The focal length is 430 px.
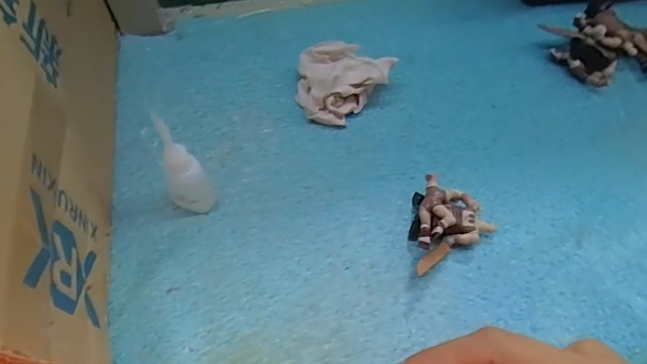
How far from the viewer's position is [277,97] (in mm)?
392

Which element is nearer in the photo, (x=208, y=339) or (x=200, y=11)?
(x=208, y=339)

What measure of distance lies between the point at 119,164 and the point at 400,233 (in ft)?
0.757

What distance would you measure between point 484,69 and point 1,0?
37.7 cm

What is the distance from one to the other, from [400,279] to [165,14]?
36.1 centimetres

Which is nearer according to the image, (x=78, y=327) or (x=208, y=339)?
(x=78, y=327)

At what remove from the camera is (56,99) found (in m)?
0.258

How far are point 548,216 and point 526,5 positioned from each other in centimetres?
25.3

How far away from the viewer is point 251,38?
1.412ft

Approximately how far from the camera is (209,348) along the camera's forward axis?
0.916ft

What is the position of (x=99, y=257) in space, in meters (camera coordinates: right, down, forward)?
(-0.147, 0.049, 0.283)

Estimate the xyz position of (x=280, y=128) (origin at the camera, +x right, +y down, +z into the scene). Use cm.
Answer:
(-3.7, -4.6, 37.5)

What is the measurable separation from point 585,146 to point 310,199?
240 mm

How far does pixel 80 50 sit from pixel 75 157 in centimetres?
9.5

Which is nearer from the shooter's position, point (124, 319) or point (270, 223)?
point (124, 319)

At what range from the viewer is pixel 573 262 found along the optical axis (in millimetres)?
313

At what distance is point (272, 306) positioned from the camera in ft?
0.966

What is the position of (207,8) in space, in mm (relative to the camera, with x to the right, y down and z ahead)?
(-124, -186, 460)

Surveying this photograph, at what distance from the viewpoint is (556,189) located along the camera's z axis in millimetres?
347

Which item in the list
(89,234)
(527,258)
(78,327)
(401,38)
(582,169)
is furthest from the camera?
(401,38)

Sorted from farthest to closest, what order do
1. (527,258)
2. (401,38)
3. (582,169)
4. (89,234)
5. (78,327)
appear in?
1. (401,38)
2. (582,169)
3. (527,258)
4. (89,234)
5. (78,327)

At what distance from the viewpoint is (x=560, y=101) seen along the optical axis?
1.292 feet

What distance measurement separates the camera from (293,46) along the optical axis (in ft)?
1.397
